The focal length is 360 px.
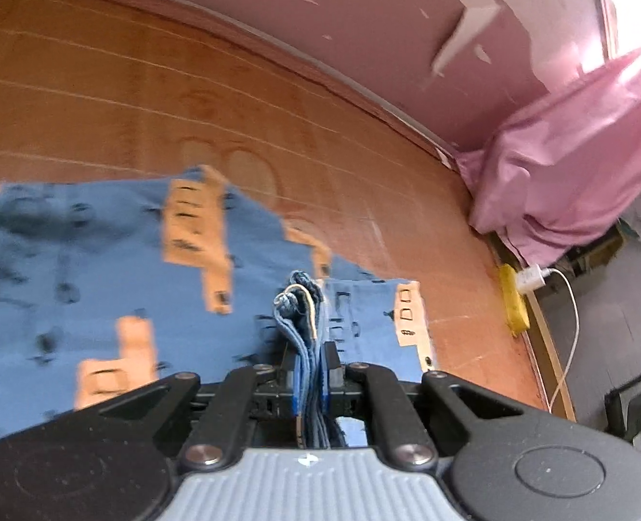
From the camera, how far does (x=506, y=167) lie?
639 mm

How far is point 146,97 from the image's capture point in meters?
0.23

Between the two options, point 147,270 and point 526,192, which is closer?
point 147,270

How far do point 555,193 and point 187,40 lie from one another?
0.81 m

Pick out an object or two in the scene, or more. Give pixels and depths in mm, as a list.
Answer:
- pink sheet (585, 147): 621 mm
- white charger (531, 275): 632 mm
- wooden floor (113, 89): 205 mm
- pants (65, 296): 131 mm
- yellow power strip (514, 301): 627 mm

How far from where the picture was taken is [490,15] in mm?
477

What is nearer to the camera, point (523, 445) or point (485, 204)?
point (523, 445)

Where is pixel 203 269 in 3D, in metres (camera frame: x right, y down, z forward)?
(-0.066, 0.005, 0.195)

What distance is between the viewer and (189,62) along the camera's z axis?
0.913ft

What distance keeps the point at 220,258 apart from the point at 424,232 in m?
0.34

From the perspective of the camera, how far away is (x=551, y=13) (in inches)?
18.66

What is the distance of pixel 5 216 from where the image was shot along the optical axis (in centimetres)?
10.3

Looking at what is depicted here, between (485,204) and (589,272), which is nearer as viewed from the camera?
(485,204)

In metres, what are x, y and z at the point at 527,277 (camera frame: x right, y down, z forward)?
(0.420, 0.034, 0.638)

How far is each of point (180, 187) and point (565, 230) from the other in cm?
90.6

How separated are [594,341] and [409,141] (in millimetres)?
1818

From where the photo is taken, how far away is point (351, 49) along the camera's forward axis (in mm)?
506

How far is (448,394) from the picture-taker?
0.08m
